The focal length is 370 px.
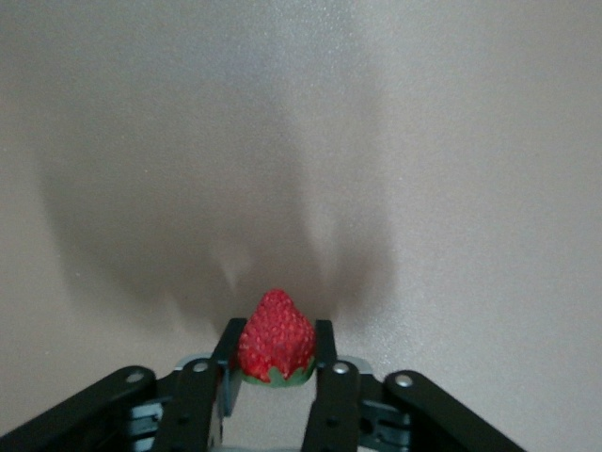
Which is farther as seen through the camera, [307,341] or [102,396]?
[307,341]

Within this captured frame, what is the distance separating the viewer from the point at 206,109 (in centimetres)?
14.4

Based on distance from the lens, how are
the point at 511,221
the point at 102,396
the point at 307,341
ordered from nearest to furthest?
the point at 102,396, the point at 307,341, the point at 511,221

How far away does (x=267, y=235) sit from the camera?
0.492ft

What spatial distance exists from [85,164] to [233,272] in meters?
0.07

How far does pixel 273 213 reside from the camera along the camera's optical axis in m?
0.15

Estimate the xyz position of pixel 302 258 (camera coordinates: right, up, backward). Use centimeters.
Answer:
(-0.1, -1.2, -15.1)

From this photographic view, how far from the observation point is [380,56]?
0.464 feet

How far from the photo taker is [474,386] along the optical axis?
15.8 centimetres

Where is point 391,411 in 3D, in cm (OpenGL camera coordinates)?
(2.6, -5.3, -10.6)

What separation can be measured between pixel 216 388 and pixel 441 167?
0.12 metres

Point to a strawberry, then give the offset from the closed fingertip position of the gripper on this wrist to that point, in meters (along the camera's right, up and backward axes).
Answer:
(276,338), offset (0.001, 0.025, 0.038)

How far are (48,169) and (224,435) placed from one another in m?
0.14

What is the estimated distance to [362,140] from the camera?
14.5 cm

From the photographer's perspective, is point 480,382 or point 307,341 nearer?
point 307,341

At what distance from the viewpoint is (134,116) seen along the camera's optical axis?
5.66 inches

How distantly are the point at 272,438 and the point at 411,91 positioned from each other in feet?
0.52

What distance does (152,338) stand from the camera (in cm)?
15.5
